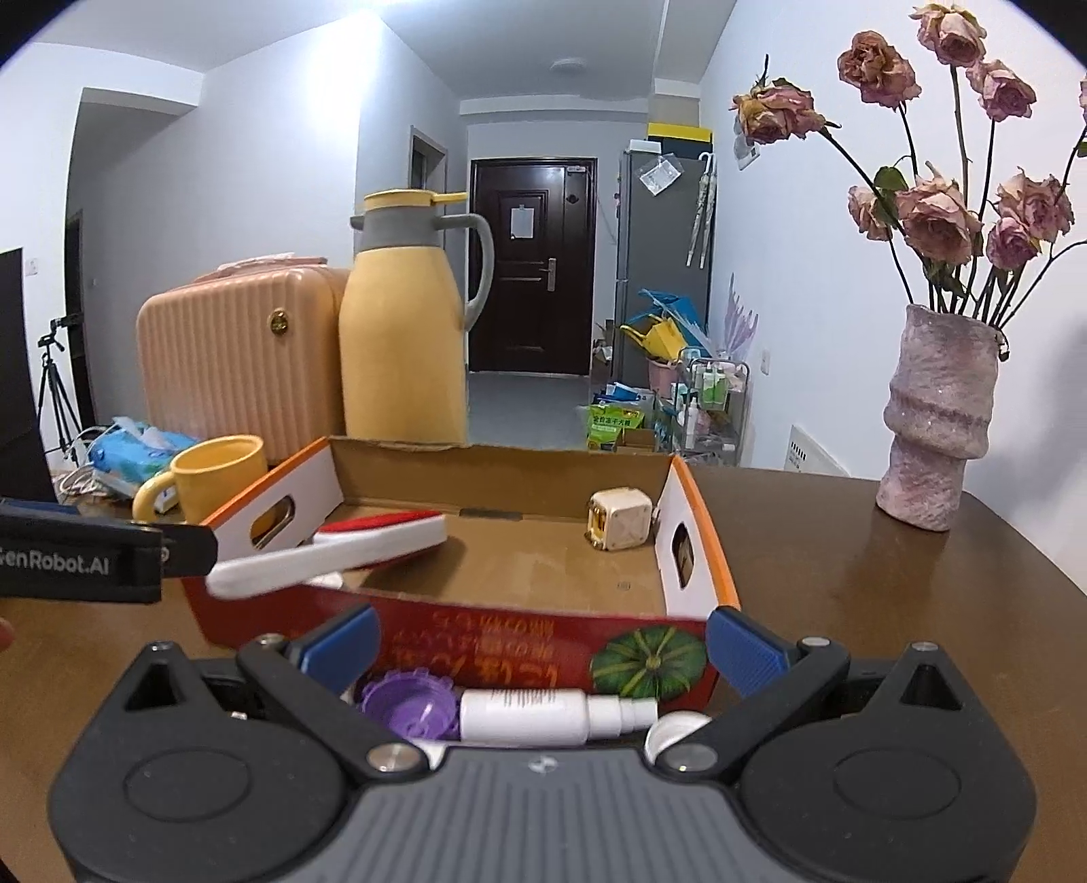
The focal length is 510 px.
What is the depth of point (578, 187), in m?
3.96
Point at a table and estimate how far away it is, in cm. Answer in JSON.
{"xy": [918, 612], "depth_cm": 32.1}
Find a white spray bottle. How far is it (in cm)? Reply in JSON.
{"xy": [544, 714], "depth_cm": 22.1}
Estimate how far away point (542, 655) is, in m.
0.24
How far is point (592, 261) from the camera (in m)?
4.20
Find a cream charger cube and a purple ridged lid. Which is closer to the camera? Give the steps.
Cream charger cube: at (620, 520), depth: about 39.8 cm
Purple ridged lid: at (408, 707), depth: about 23.5 cm
Depths: 23.5 < 39.8
Closer to the camera: purple ridged lid
